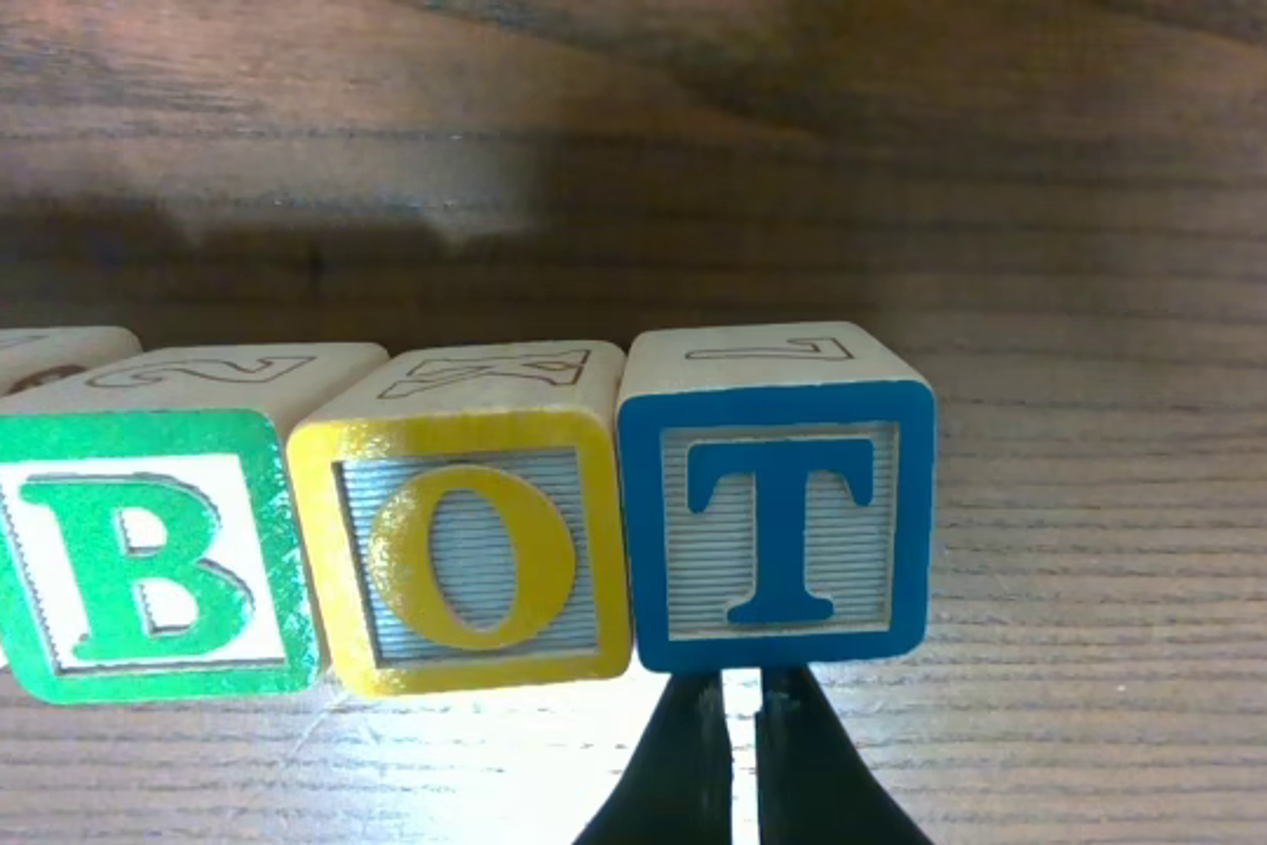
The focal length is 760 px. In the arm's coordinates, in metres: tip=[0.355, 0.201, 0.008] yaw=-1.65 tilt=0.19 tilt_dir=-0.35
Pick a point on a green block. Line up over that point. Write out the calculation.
Green block: pixel (139, 548)
Where the gripper would land: (710, 631)
Error right in the image ~ -0.055 m
Error up in the image ~ 0.028 m
Image right, in the arm's axes = (cos(yaw), sin(yaw)) = (cos(-1.65), sin(-1.65)) = (-0.079, -0.997)
Image up, in the arm's axes = (-sin(yaw), cos(yaw)) = (0.997, -0.079)
Move = error right * image right + error up * image up = -0.055 * (-0.079, -0.997) + 0.028 * (0.997, -0.079) = (0.032, 0.053) m
Target = tip + move = (0.355, 0.201) + (0.032, 0.053) = (0.387, 0.254) m
Distance to move = sqrt(0.032**2 + 0.053**2) = 0.062 m
Lined up already (within 0.02 m)? 0.062 >= 0.02, so no
